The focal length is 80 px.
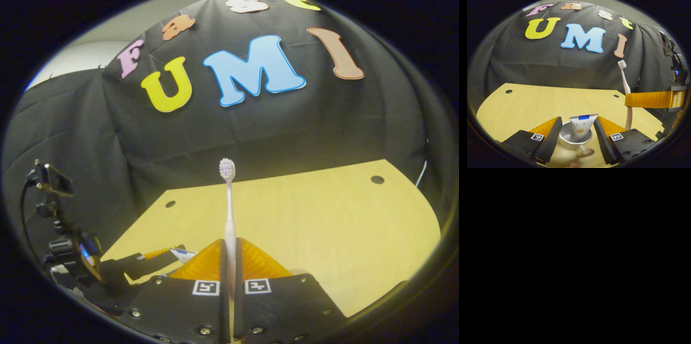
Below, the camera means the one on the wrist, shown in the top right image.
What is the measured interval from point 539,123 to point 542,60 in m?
0.561

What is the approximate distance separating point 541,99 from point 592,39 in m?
0.680

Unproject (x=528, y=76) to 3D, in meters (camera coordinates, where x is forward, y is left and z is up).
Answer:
(0.615, 0.494, 0.087)

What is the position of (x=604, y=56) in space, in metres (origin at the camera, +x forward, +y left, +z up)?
(0.651, -0.248, 0.310)

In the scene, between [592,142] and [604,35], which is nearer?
[592,142]

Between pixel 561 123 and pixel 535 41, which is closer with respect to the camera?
pixel 561 123

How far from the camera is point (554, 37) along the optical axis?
1.631ft

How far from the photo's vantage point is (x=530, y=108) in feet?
0.978

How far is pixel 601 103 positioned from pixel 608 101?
0.092 meters

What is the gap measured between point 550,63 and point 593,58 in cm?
38.9

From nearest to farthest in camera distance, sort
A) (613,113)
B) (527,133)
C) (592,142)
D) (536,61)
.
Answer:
(527,133)
(592,142)
(613,113)
(536,61)

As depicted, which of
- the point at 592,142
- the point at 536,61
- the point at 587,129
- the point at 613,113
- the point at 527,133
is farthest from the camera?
the point at 536,61

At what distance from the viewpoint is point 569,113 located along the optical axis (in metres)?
0.352

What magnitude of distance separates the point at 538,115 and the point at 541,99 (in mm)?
146

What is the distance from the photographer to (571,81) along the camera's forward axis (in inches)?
28.23

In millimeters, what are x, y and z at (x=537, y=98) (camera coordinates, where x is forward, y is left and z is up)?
(395, 253, -100)

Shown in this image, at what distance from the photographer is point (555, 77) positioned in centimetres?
66.3

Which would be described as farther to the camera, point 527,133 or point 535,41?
point 535,41

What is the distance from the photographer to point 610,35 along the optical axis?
52.9 centimetres

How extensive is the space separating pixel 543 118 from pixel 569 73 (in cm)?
49.6

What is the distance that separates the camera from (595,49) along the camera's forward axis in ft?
2.017

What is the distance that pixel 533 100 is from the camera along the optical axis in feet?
1.216

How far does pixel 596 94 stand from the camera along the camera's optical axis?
0.648m
